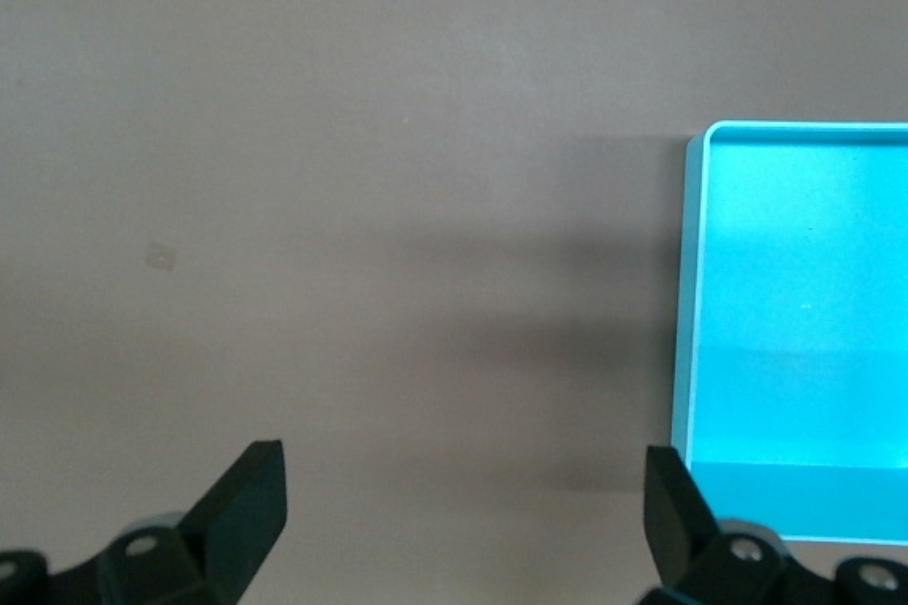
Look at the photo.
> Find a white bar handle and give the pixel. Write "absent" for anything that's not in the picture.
absent
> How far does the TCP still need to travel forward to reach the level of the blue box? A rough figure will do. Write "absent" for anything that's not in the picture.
31 centimetres
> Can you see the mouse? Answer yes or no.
no
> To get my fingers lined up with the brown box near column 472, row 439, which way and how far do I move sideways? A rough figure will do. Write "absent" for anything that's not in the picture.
absent
